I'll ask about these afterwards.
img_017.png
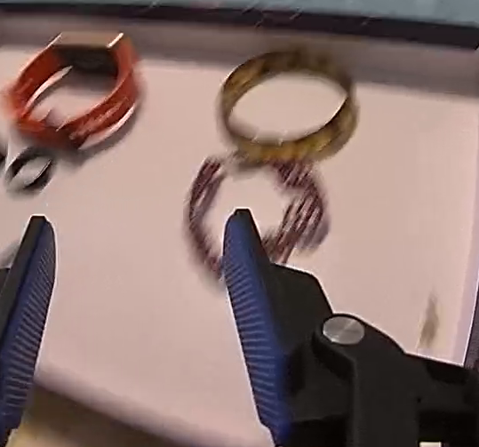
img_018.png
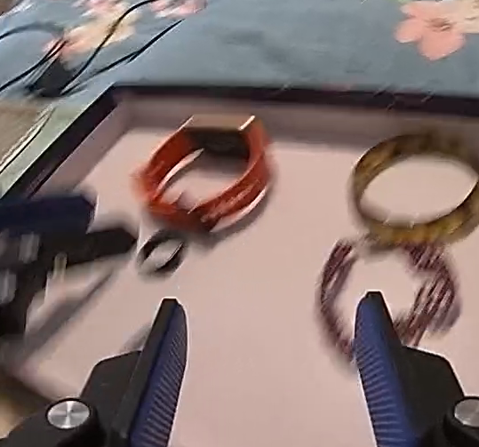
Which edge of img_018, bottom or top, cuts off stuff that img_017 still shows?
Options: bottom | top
bottom
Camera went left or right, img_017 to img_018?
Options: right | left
left
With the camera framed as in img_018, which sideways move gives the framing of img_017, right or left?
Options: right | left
right
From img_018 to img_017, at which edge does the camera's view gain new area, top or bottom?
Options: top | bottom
bottom
